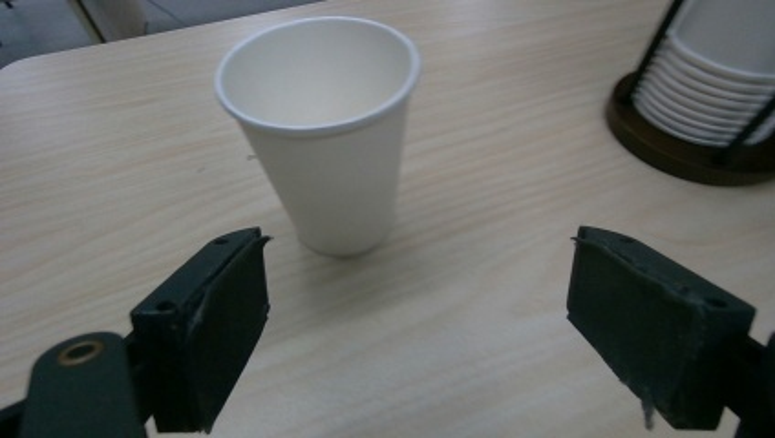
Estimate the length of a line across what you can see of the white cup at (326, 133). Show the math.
Real span ≈ 6.1 cm
Edges: (234, 118), (400, 146)
Span in pixels = √((400 - 234)² + (146 - 118)²) = 168 px
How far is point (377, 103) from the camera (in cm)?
18.0
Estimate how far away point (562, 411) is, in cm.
15.3
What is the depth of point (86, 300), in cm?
18.9
